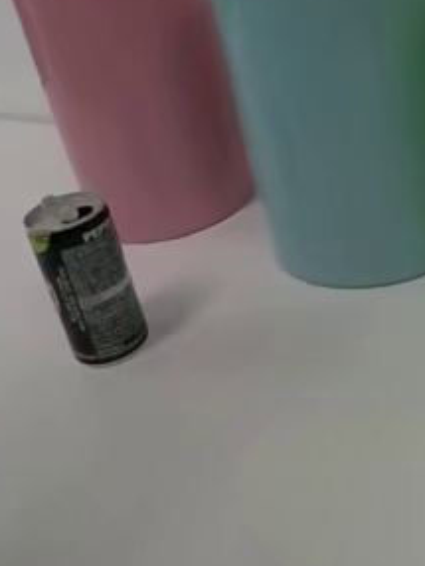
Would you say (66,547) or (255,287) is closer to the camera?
(66,547)

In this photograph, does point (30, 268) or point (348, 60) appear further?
point (30, 268)

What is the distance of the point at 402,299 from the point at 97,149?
0.27m

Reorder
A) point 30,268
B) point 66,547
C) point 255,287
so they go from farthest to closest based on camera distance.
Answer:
point 30,268
point 255,287
point 66,547

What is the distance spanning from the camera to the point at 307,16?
0.42 m

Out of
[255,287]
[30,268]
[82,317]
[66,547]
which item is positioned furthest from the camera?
[30,268]

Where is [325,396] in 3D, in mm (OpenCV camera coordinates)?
(63, 63, 440)

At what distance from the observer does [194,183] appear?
2.090 feet

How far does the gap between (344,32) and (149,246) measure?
0.28 m

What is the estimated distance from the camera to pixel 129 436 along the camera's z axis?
452 millimetres

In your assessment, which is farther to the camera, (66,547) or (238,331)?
(238,331)

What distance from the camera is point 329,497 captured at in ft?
1.24

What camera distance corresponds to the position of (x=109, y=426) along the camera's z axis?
0.46m

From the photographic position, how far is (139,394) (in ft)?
1.58

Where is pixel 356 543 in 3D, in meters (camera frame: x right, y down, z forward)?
(0.064, 0.115, 0.351)

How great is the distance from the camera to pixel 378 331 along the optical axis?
0.48m

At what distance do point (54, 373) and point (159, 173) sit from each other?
0.19 m

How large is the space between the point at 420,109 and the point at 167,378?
22.7cm

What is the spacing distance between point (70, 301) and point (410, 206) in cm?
22.2

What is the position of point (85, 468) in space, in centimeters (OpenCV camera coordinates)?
(-6.8, 9.9, 43.8)

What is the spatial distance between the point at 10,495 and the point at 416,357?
0.24 m

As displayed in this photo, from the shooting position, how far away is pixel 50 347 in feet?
1.82

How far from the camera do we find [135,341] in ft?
1.71
